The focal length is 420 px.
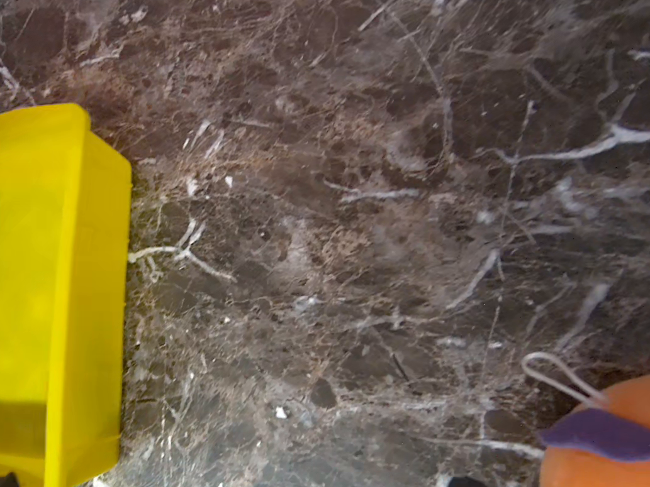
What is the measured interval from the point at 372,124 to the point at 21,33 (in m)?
0.345

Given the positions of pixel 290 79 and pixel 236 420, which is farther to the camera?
pixel 290 79

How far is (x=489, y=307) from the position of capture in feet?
0.871

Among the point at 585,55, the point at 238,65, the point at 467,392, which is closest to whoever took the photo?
the point at 467,392

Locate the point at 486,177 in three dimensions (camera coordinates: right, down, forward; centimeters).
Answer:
(9.0, -3.6, 28.0)

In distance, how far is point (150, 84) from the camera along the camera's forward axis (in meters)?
0.326

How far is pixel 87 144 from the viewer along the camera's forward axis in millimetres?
249

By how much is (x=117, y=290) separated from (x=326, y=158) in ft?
0.559

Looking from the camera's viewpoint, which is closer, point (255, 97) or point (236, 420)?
point (236, 420)

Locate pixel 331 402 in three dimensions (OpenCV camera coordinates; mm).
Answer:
(1, 91, 264)

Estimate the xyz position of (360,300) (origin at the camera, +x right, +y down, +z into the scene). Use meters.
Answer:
(0.019, 0.034, 0.274)

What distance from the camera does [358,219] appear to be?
0.932 feet

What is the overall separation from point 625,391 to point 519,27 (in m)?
0.202

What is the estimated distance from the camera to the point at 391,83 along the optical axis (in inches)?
11.77

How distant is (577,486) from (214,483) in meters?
0.191

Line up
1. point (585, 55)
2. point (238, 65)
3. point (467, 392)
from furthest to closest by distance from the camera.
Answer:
1. point (238, 65)
2. point (585, 55)
3. point (467, 392)

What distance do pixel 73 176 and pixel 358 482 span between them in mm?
243

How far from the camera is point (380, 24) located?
308mm

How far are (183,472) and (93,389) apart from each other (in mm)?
80

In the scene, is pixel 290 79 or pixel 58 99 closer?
pixel 290 79

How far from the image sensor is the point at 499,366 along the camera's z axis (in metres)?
0.259

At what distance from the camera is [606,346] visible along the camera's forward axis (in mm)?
256

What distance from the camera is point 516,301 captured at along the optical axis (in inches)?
10.42
